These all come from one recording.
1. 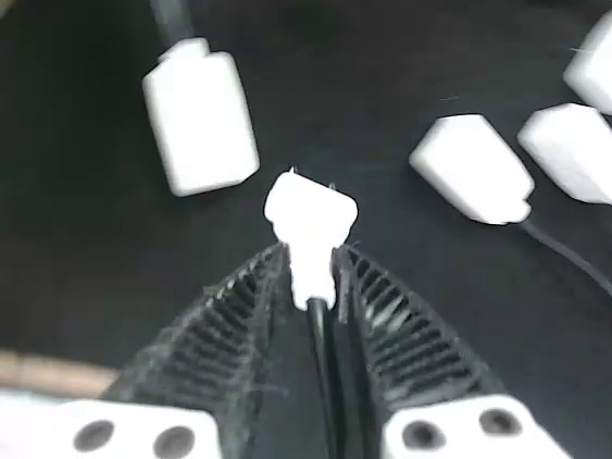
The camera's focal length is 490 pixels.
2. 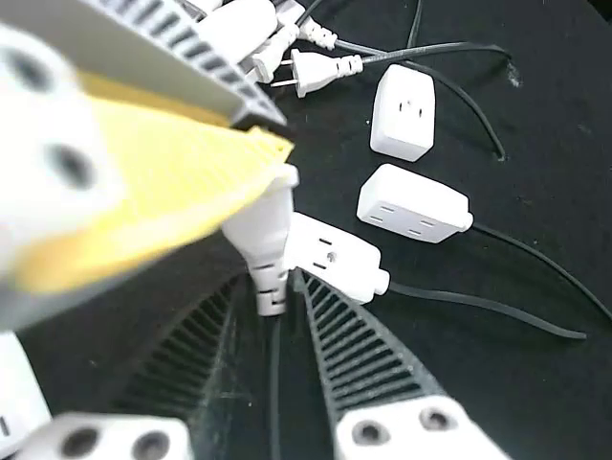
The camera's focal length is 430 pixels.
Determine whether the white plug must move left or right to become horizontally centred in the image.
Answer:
left
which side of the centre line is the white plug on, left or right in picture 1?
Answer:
right
